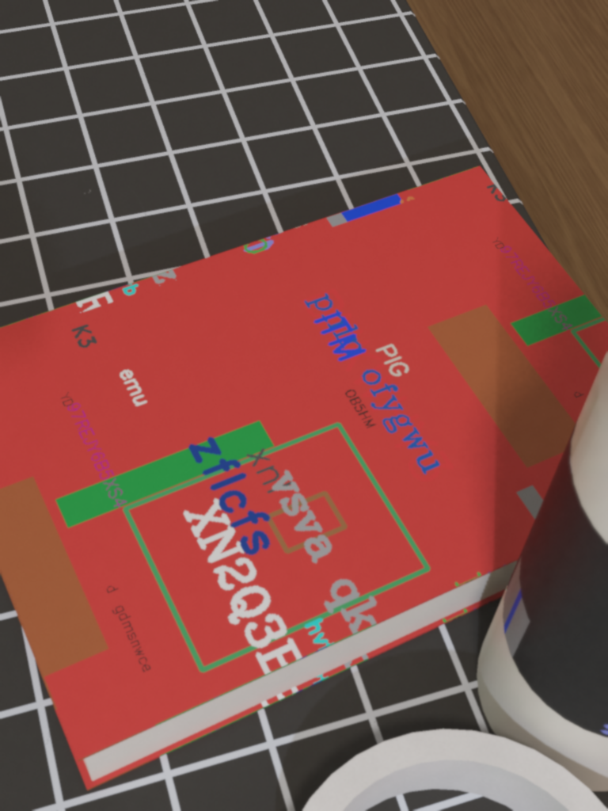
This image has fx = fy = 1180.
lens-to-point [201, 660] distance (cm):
31.2
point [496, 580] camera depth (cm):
34.5
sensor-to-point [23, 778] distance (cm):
31.6
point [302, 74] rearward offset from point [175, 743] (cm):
16.2
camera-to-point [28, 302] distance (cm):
41.0
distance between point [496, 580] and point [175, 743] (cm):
10.3
